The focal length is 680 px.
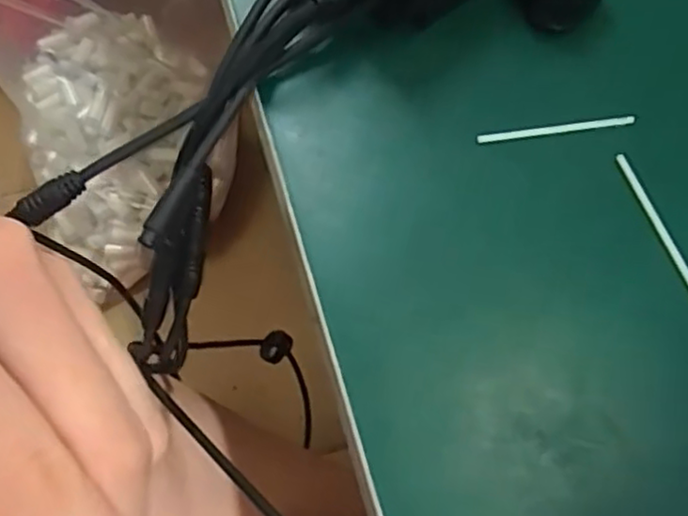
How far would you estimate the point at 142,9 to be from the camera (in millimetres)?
936

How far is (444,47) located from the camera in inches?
10.72

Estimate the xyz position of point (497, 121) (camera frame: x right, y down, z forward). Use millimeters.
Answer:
(55, -50, 248)

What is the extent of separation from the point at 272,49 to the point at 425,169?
0.075m

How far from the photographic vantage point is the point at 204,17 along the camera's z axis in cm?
85.5

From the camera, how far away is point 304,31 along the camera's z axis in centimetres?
24.8

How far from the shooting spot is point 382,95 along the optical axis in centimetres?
26.0

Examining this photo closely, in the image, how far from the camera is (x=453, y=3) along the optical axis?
0.905 feet

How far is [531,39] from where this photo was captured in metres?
0.276

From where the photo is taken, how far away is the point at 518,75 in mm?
268

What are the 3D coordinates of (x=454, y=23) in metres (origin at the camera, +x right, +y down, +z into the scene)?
(0.045, -0.096, 0.277)

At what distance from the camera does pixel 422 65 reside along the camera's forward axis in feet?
0.881

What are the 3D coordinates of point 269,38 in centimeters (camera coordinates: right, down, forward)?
(-2.8, -8.1, 24.7)
